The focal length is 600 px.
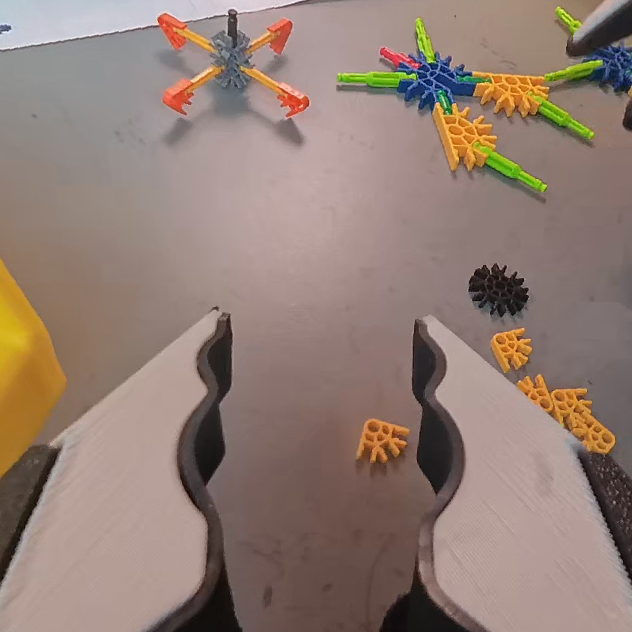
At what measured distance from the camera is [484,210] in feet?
0.855

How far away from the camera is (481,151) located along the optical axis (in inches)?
10.75

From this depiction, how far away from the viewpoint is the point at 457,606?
0.218 feet

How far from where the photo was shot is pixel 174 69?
0.288 metres

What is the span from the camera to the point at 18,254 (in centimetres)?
21.8

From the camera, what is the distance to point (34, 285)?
0.211 m

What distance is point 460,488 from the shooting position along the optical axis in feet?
0.277

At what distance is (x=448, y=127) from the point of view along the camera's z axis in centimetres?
28.0
